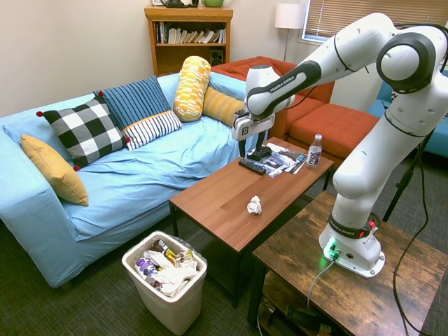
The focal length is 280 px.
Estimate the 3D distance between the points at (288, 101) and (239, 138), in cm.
21.8
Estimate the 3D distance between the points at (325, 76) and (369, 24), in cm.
14.7
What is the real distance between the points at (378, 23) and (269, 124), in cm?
52.4
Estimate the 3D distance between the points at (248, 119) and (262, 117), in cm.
14.0
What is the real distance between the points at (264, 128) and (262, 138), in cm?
5.1
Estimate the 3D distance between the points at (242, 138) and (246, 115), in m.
0.085
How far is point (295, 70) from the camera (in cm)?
74.5
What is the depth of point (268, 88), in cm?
81.1
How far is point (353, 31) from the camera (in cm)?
65.0
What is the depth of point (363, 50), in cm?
65.2
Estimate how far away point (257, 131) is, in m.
1.067
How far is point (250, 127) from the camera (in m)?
1.031
